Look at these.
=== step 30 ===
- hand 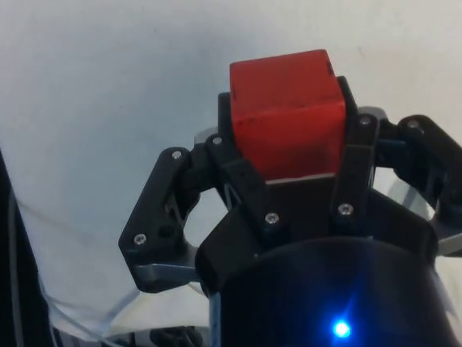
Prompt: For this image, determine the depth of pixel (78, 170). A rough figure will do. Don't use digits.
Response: forty-seven centimetres

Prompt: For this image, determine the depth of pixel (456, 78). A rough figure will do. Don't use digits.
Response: thirty-seven centimetres

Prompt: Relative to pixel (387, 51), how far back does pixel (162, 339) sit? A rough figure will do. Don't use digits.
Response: twenty-eight centimetres

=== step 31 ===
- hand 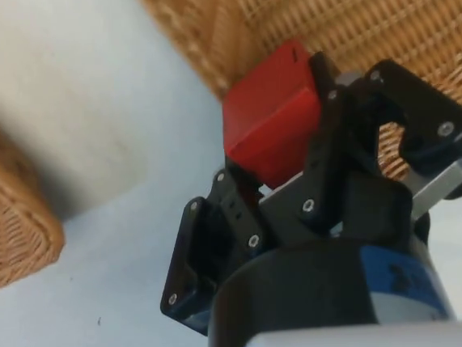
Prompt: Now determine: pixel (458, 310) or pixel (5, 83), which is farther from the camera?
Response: pixel (458, 310)

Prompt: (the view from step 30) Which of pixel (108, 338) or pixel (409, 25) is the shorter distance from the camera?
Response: pixel (409, 25)

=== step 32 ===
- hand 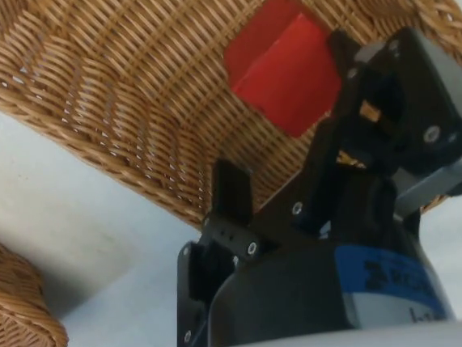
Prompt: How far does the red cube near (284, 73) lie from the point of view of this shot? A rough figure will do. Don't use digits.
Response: twenty-four centimetres

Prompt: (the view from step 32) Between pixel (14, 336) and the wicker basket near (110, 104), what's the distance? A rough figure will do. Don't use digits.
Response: twenty-six centimetres

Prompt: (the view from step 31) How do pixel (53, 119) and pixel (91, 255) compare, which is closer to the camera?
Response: pixel (53, 119)

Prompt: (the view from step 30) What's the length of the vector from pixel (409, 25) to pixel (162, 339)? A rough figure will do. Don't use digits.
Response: forty-nine centimetres

